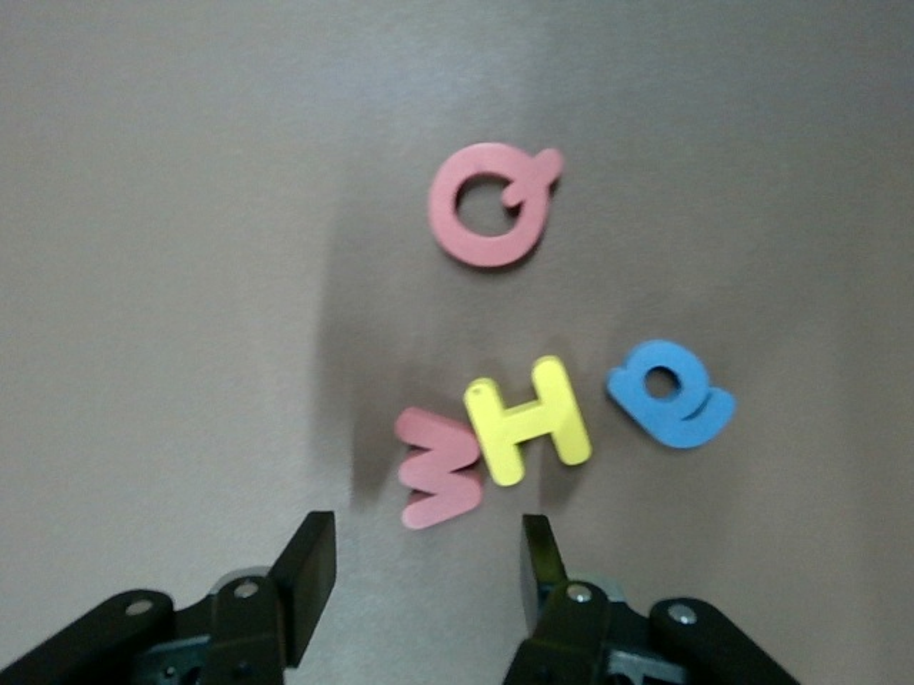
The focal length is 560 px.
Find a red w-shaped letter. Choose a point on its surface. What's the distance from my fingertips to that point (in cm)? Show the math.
Where the fingertips would meet: at (426, 557), depth ≈ 16.4 cm
Red w-shaped letter: at (449, 493), depth ≈ 16.5 cm
Ahead = object depth - fingertip depth = 16.5 - 16.4 = 0.1 cm
Right of the fingertips ≈ 0.7 cm
Down from the fingertips ≈ -1.9 cm
Straight-line distance = √(ahead² + right² + down²) = √(0.1² + 0.7² + (-1.9)²) = 2.0 cm
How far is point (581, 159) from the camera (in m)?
0.153
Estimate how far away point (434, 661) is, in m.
0.182
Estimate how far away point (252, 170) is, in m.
0.160
